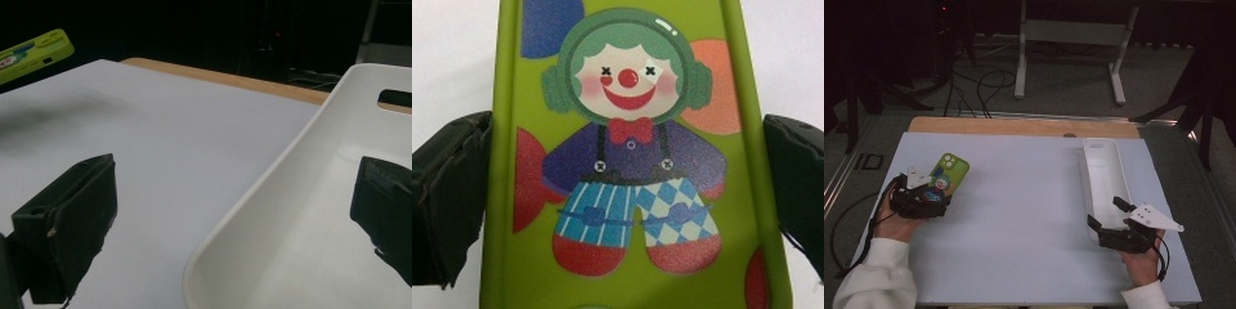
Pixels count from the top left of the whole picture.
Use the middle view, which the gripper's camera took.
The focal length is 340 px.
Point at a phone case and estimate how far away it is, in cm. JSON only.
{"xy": [631, 129], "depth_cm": 8.5}
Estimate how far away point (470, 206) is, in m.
0.077
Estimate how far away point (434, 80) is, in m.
0.229
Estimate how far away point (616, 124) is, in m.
0.086
